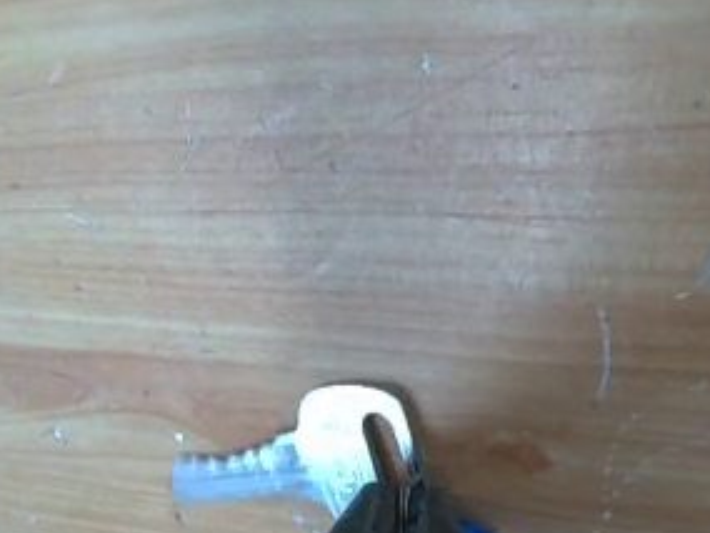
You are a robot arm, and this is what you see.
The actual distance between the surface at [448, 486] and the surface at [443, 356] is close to 2 centimeters.
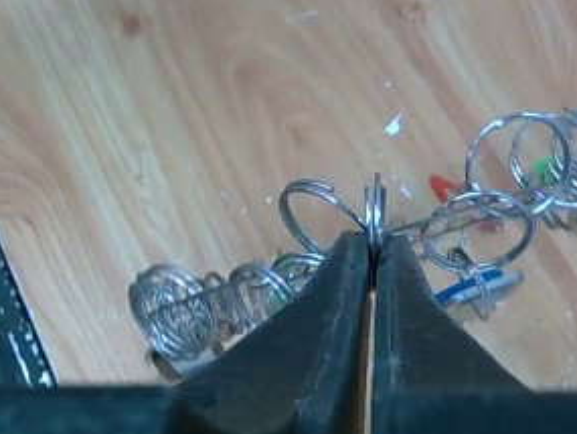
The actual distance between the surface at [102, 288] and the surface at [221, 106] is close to 12 centimeters.
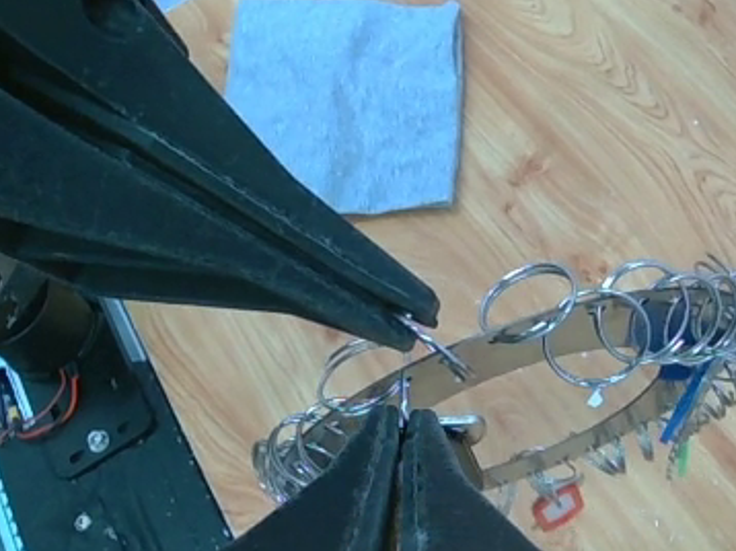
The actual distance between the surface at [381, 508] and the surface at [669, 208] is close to 46 centimeters.
